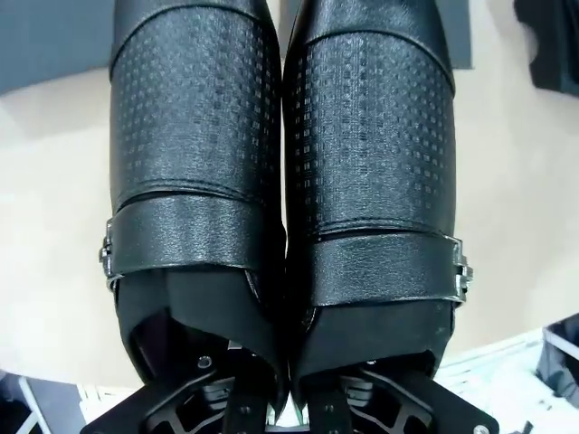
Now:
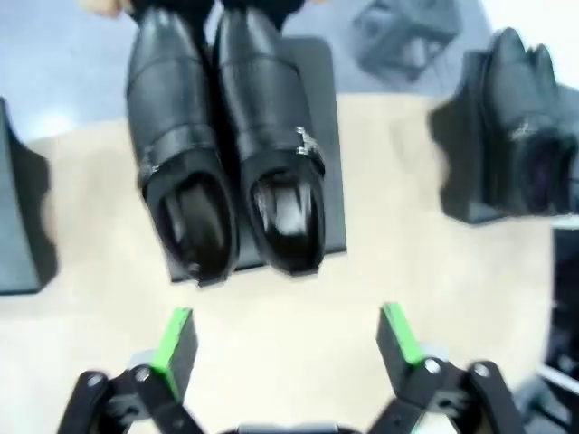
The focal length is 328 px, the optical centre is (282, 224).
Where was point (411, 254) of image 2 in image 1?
[496, 124]
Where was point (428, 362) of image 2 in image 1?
on the gripper
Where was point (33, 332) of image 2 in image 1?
[76, 140]
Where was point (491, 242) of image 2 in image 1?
[557, 145]
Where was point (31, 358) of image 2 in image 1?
[61, 177]
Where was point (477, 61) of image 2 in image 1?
out of view
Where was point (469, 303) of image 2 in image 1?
[542, 198]
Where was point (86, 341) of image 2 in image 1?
hidden
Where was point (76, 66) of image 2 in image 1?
out of view
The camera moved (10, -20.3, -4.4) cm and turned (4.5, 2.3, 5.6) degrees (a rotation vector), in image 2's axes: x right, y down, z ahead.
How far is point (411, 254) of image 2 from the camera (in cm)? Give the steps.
Same point in image 1: (496, 124)
Lens distortion: too large to triangulate
Depth by eye ≈ 49.6 cm
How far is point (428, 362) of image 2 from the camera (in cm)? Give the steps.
Same point in image 1: it moves with the camera, so can't triangulate
Depth by eye ≈ 9.6 cm
